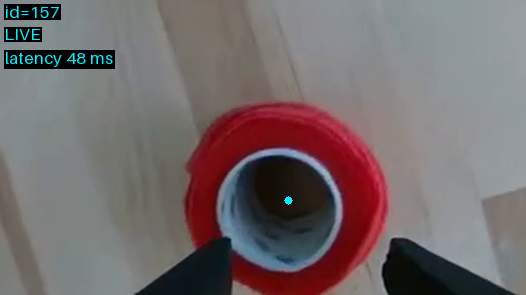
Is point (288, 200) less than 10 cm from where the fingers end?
Yes.
